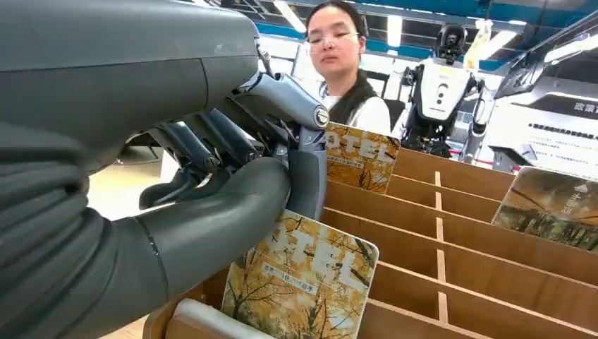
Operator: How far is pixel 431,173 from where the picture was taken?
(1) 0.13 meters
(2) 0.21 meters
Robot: (2) 0.21 meters
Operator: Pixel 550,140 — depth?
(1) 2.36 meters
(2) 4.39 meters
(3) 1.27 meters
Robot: (2) 4.39 meters
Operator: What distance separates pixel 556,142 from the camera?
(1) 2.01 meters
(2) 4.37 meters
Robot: (2) 4.37 meters
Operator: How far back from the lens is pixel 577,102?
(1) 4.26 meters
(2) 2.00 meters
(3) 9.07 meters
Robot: (1) 4.26 meters
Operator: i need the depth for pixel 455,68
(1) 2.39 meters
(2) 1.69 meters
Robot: (2) 1.69 meters
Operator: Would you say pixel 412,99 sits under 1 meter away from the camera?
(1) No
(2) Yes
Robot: (1) No
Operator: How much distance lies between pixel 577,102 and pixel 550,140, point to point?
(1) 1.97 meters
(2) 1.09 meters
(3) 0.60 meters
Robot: (3) 0.60 meters
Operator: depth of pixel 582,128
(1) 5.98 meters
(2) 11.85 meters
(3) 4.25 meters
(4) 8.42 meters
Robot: (3) 4.25 meters
